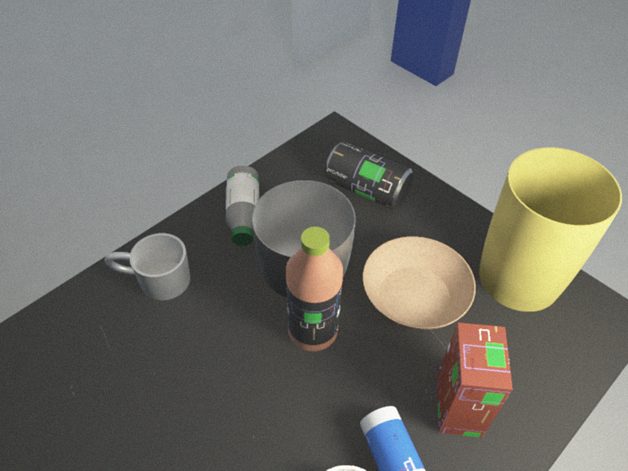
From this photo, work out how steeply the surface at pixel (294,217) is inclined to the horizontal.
85°
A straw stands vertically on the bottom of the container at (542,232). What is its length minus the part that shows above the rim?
17.9 centimeters
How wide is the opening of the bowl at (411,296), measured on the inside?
14.3 centimeters
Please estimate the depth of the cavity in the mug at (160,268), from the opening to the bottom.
5.5 centimeters
